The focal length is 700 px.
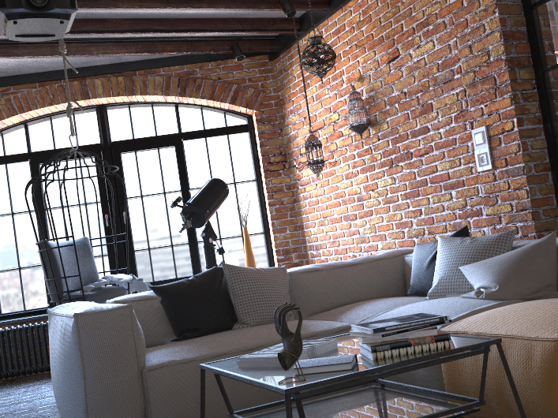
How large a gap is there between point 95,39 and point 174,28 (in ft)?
2.28

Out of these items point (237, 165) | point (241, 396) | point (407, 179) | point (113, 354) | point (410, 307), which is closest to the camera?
point (113, 354)

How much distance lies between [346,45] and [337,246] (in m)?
1.66

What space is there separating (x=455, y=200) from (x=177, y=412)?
233 centimetres

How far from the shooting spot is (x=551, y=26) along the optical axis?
154 inches

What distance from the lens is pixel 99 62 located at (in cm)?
639

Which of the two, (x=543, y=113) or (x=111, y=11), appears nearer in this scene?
(x=543, y=113)

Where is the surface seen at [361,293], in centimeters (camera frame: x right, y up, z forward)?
(50, -52, 430)

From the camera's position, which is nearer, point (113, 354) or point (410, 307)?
point (113, 354)

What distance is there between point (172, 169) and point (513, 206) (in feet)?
135

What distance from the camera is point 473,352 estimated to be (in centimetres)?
219

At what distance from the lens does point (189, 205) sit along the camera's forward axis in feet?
18.2

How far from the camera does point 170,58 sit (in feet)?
21.5

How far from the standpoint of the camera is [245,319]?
374 centimetres

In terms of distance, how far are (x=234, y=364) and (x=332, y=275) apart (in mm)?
1885

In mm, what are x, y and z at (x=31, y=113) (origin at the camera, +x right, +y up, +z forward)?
(-2296, 884, 6449)

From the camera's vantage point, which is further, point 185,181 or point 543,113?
point 185,181

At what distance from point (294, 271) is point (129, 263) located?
9.37 feet

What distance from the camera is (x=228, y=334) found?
140 inches

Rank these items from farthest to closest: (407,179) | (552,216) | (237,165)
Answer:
(237,165), (407,179), (552,216)

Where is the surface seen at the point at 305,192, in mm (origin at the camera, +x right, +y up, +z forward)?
(236, 154, 6377)

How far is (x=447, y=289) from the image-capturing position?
3.64m

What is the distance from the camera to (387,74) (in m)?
5.01
